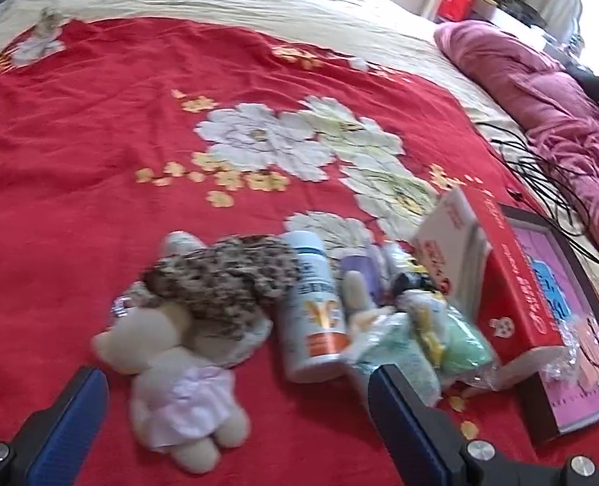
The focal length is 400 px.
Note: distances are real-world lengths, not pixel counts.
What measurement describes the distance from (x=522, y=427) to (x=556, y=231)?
0.355 metres

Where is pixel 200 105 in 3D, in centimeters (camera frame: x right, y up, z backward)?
(-12.2, 17.9, -47.4)

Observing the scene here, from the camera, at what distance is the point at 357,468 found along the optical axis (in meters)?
0.231

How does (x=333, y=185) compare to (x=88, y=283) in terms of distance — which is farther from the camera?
(x=333, y=185)

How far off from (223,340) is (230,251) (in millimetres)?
58

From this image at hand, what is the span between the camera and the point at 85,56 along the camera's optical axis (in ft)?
1.562

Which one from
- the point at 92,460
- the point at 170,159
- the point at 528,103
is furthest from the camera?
the point at 528,103

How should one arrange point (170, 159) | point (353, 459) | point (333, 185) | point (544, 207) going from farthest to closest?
1. point (544, 207)
2. point (333, 185)
3. point (170, 159)
4. point (353, 459)

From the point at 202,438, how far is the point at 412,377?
14.2 cm

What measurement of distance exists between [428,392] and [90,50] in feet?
2.000

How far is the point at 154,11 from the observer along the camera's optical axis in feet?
2.246

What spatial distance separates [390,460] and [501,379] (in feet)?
0.418

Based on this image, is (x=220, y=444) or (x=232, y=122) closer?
(x=220, y=444)

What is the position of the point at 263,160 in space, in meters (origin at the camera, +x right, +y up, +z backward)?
(-0.038, 0.091, -0.427)

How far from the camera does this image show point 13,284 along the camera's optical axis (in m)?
0.230

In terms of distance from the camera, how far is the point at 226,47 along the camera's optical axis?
1.940ft

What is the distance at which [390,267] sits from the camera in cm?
31.0

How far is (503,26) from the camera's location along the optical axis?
8.172ft

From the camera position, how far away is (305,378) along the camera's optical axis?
0.258 m

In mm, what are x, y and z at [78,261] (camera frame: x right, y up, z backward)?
(-165, -13, -263)

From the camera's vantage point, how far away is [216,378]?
0.223 meters

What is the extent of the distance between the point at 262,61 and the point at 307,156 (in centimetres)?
24.8

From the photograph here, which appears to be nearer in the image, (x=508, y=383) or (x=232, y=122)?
(x=508, y=383)
